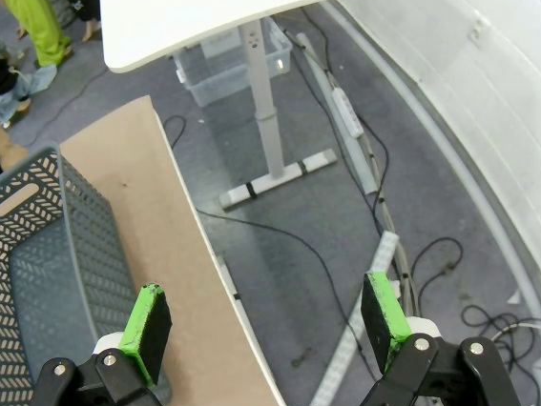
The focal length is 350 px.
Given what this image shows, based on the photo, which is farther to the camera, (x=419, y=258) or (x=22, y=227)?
(x=419, y=258)

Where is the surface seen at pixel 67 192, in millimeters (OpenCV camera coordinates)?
(-195, -11, 294)

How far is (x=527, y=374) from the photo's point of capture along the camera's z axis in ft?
3.19

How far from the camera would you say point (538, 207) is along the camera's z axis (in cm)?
98.1

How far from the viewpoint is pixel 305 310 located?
120.0 centimetres

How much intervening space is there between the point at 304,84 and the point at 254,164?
495 mm

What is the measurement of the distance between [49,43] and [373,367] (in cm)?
255.0

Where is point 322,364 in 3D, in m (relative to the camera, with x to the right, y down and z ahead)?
(0.184, 0.566, 1.117)

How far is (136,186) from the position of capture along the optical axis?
431 mm

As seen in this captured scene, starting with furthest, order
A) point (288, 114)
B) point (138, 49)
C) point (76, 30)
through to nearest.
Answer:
1. point (76, 30)
2. point (288, 114)
3. point (138, 49)

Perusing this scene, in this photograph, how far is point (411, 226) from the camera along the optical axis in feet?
4.20

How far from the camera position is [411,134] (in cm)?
144.2

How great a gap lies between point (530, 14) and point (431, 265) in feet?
3.13

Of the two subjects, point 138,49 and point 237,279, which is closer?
point 138,49

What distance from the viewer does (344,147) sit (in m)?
1.44

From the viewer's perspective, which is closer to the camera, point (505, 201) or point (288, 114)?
point (505, 201)

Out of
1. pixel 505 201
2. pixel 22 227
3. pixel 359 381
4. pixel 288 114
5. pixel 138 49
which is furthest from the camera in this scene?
pixel 288 114

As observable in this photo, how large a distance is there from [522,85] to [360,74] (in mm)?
877

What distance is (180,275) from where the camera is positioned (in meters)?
0.38

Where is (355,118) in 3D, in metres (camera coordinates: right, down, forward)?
(0.366, -0.367, 1.443)

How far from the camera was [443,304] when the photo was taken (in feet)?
3.76

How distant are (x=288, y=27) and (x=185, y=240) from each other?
5.802 feet

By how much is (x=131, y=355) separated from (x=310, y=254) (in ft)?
3.97
